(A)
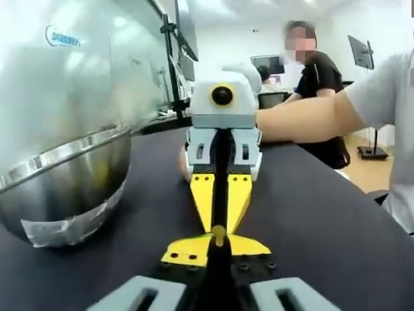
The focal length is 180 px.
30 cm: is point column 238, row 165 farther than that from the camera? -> No
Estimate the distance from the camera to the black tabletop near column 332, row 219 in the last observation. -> About 12.3 cm
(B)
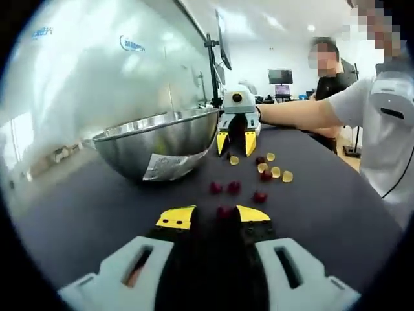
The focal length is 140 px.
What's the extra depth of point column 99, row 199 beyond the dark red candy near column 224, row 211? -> About 3.2 cm
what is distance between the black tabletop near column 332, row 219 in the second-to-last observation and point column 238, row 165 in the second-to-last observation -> About 10.9 cm
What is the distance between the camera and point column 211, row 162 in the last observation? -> About 25.0 cm
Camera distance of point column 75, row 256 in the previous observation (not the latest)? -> About 11.8 cm
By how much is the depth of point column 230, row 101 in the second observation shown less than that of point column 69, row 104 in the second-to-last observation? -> 25.7 cm
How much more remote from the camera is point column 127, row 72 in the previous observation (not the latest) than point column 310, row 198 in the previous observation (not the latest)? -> About 96.1 cm
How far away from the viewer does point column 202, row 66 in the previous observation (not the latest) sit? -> About 317.2 cm
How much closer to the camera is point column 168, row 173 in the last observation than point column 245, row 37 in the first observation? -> 273.2 cm
